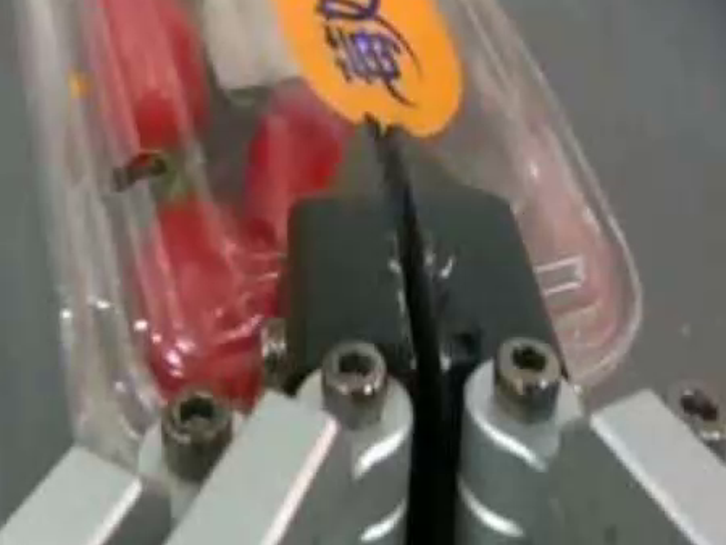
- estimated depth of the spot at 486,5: 0.233 m.
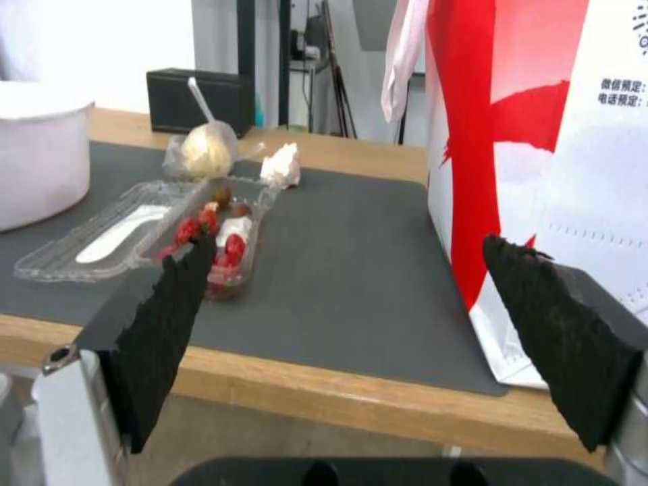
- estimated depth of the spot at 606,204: 0.213 m.
